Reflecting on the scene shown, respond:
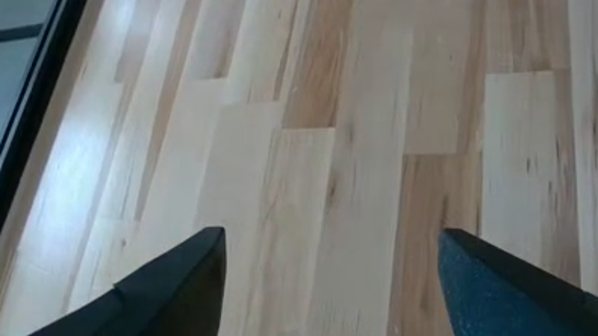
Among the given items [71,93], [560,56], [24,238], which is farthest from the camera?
[71,93]

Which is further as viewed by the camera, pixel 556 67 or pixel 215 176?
pixel 215 176

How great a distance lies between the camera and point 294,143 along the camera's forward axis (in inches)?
12.56

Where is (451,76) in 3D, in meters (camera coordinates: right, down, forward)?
(0.092, -0.055, 0.294)

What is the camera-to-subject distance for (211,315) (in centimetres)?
9.0

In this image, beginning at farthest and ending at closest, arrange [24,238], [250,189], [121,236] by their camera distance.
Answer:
[24,238], [121,236], [250,189]

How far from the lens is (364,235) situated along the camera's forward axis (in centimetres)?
27.6

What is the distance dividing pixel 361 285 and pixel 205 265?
193 mm

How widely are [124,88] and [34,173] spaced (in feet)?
0.343

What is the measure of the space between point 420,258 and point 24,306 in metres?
0.285

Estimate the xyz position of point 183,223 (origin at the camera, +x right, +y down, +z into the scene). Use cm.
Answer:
(-7.7, 3.7, 32.8)

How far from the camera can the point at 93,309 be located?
0.067 metres

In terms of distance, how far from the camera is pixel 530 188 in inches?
9.91

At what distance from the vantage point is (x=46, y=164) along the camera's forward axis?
40.6 cm

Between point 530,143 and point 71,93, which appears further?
point 71,93

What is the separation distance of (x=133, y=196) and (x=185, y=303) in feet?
0.978

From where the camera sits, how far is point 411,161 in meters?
0.283

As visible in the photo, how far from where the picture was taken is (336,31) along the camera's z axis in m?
0.342

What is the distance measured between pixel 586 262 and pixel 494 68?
0.118 meters

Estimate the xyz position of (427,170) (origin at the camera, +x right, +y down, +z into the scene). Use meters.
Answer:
(0.072, 0.001, 0.277)

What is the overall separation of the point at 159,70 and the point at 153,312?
35.8 centimetres

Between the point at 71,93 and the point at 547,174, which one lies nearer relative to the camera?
the point at 547,174

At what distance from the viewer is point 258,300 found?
0.286 meters
